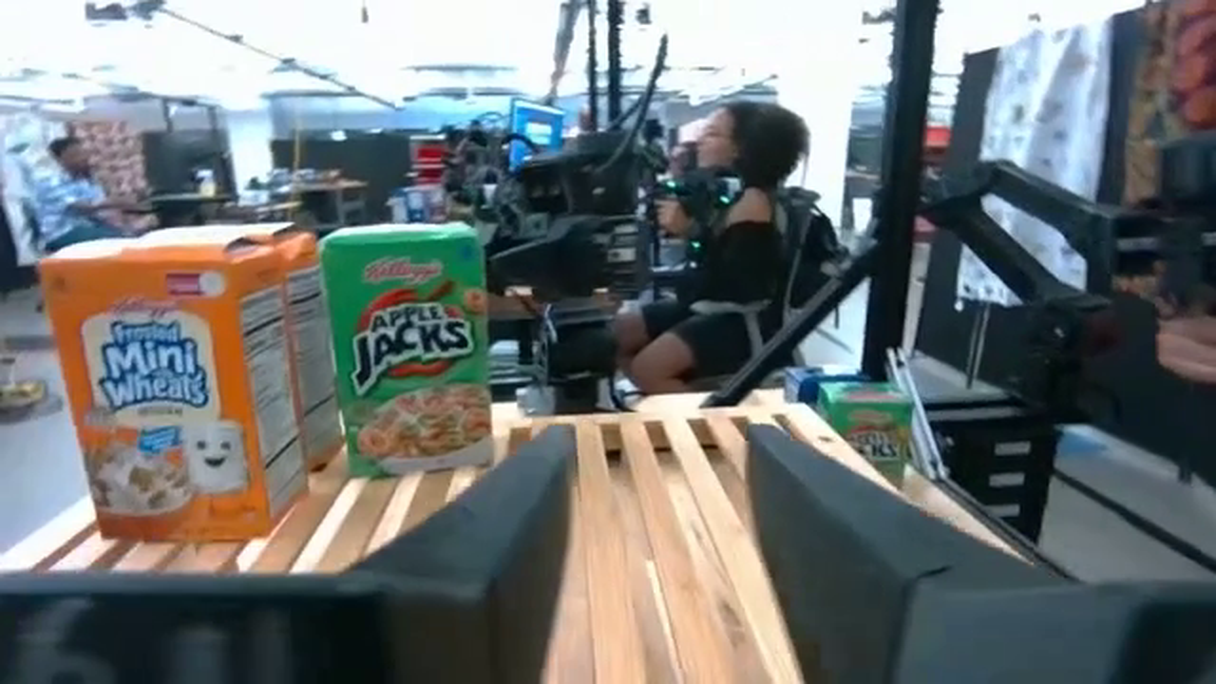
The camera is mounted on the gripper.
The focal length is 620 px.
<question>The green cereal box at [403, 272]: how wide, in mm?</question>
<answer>Looks like 72 mm.</answer>
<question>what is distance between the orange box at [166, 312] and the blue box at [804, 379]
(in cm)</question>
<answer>It's about 51.4 cm.</answer>
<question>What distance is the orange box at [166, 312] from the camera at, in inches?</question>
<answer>The orange box at [166, 312] sits about 9.4 in away.</answer>
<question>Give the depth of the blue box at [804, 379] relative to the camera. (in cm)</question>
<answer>The depth is 60.0 cm.</answer>
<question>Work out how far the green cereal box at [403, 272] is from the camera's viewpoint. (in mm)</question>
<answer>294 mm from the camera.</answer>
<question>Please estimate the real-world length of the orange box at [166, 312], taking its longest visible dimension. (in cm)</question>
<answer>Probably 12.4 cm.</answer>
